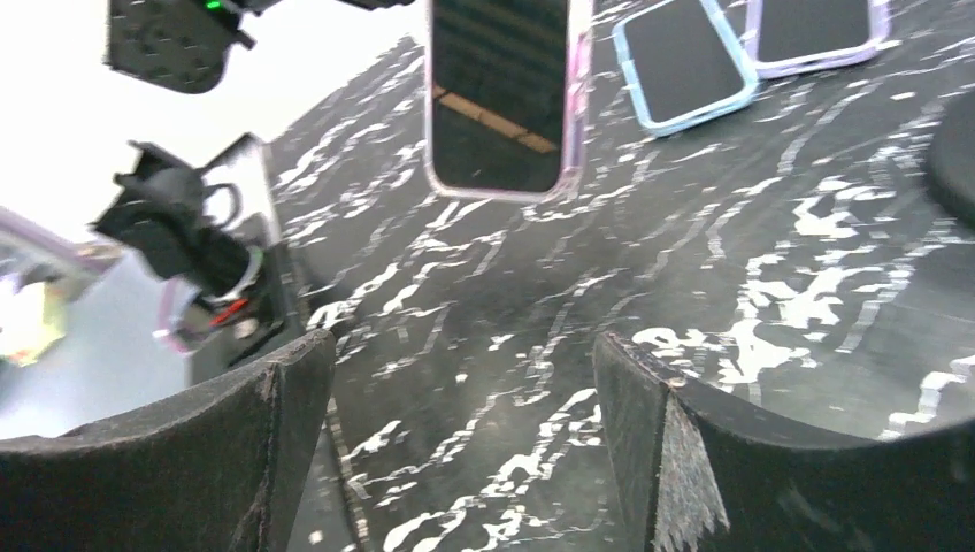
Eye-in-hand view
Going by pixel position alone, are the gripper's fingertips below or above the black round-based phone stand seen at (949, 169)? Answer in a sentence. The gripper's fingertips appear below the black round-based phone stand seen at (949, 169) in the photo.
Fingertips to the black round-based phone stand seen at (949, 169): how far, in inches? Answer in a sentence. The black round-based phone stand is 10.5 in away.
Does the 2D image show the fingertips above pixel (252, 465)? Yes.
